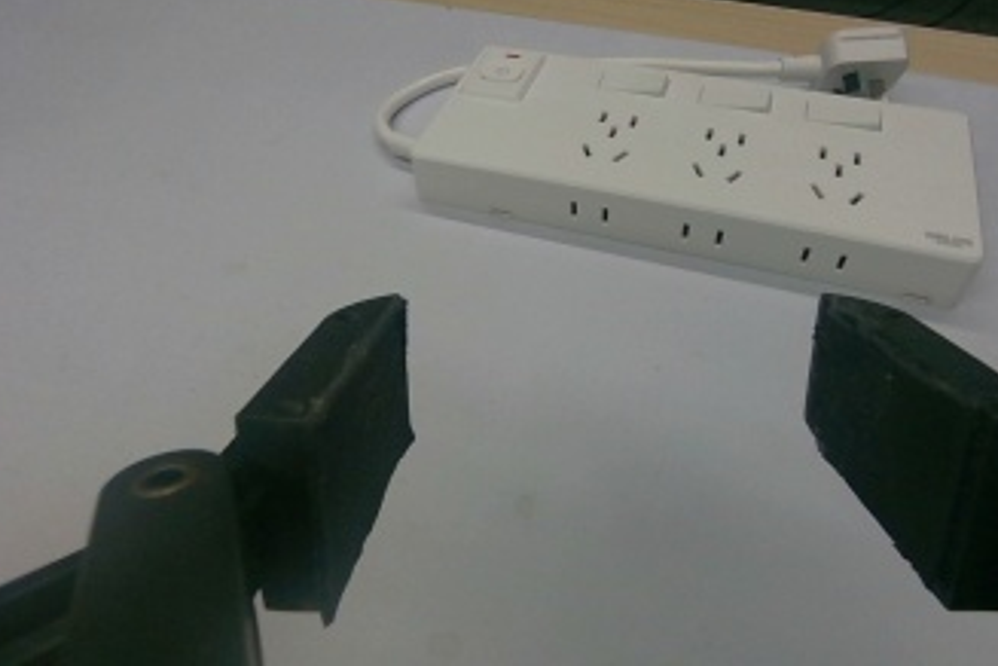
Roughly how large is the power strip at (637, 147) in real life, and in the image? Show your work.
Real size ≈ 20.9 cm
Opposite edges: (442, 108), (978, 216)
Size in the image = √((978 − 442)² + (216 − 108)²) = 547 px
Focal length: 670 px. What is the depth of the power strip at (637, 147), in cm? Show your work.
Distance = focal length × real size / size in the image = 670 × 20.9 / 547 = 25.6 cm
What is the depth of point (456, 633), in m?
0.17
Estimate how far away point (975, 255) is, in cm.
22.0
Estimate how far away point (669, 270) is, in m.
0.25
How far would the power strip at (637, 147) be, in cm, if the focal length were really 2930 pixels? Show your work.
Distance = focal length × real size / size in the image = 2930 × 20.9 / 547 = 112.0 cm
